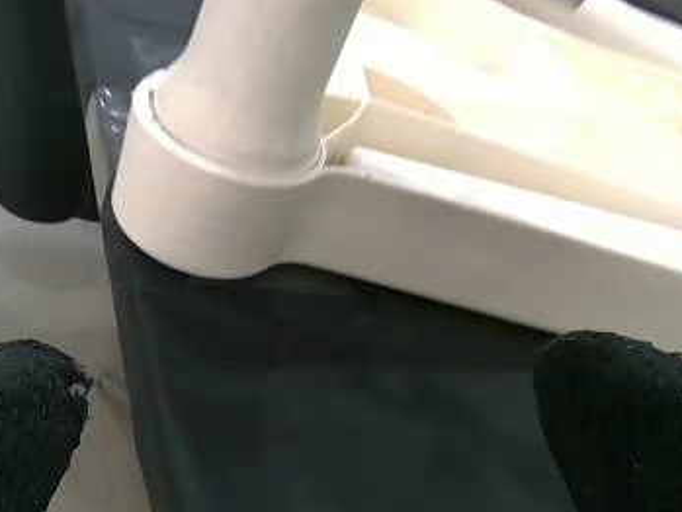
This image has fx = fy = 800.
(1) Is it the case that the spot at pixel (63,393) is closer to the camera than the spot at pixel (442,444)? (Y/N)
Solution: Y
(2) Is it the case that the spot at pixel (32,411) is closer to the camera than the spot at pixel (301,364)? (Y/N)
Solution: Y
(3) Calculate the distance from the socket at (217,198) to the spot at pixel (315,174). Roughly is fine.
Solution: 1 inch
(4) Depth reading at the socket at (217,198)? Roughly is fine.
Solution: 9 inches
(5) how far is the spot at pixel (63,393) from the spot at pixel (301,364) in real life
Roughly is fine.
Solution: 6 inches
